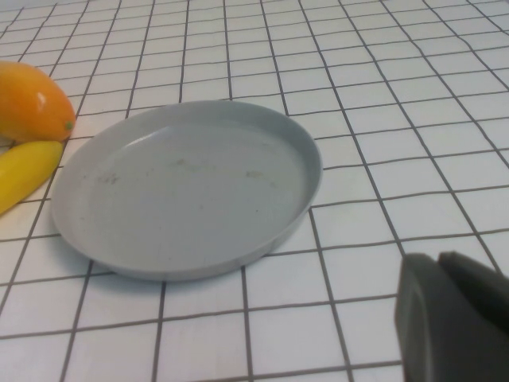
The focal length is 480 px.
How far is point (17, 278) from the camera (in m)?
0.310
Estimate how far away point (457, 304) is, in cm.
8.9
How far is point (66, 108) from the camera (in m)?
0.404
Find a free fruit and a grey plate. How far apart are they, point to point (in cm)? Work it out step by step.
Free fruit: at (32, 99), depth: about 38.4 cm
Grey plate: at (187, 187), depth: about 35.8 cm
Gap across the image: about 14.3 cm
Depth gap = 38.4 - 35.8 = 2.6 cm
Straight-line distance = sqrt(gap across the image^2 + depth gap^2) = sqrt(14.3^2 + 2.6^2) = 14.5 cm
